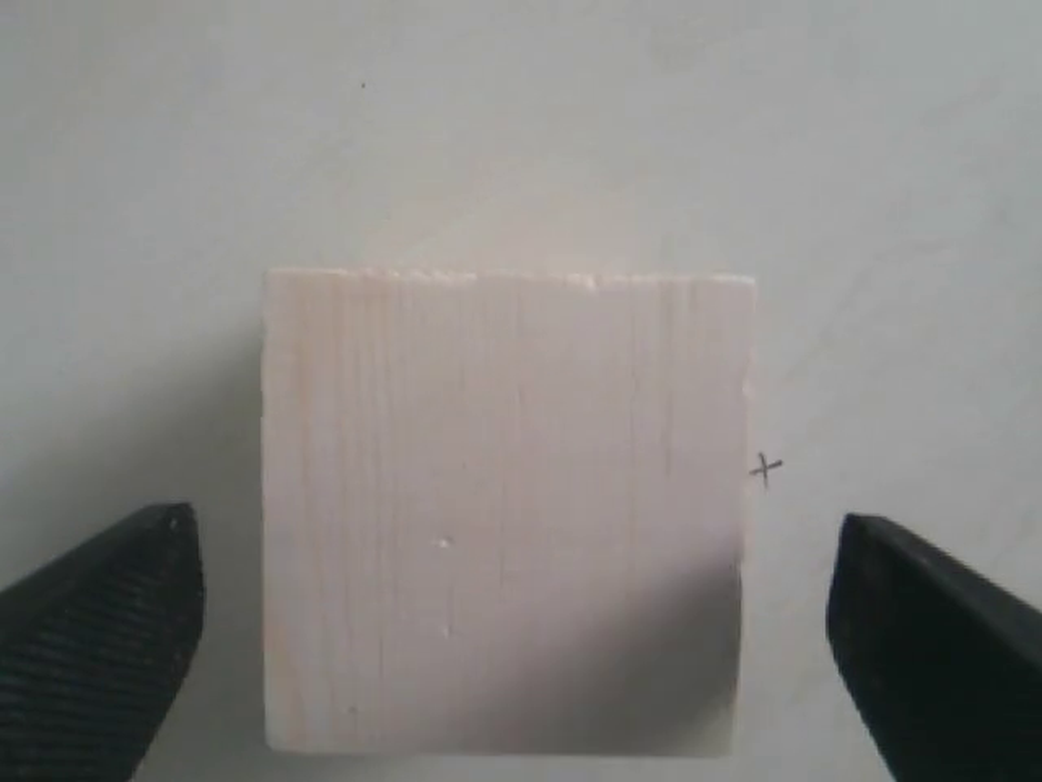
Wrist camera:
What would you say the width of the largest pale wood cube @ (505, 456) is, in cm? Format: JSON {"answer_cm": 7.9}
